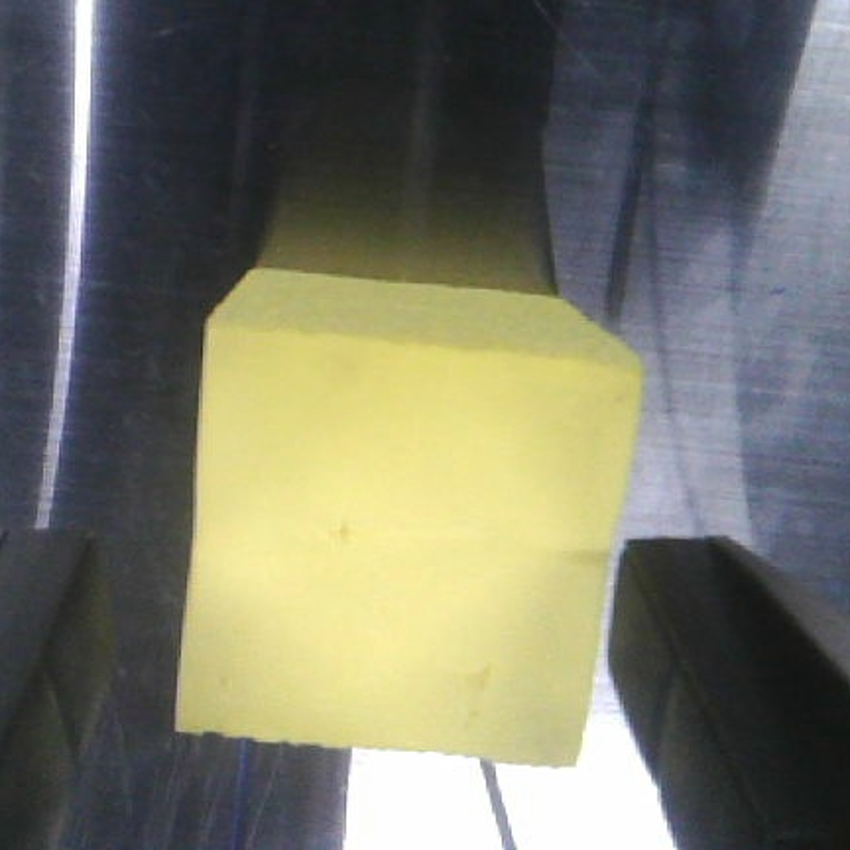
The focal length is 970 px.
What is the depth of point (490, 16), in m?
0.178
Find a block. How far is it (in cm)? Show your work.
Position in the image: (414, 445)
Opposite edges: (197, 498), (610, 536)
Apparent span = √((610 - 197)² + (536 - 498)²) = 415 px
Physical span ≈ 5.5 cm
Depth = focal length × physical span / apparent span = 970 × 5.5 / 415 = 12.9 cm
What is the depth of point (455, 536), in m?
0.131
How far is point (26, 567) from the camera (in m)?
0.098
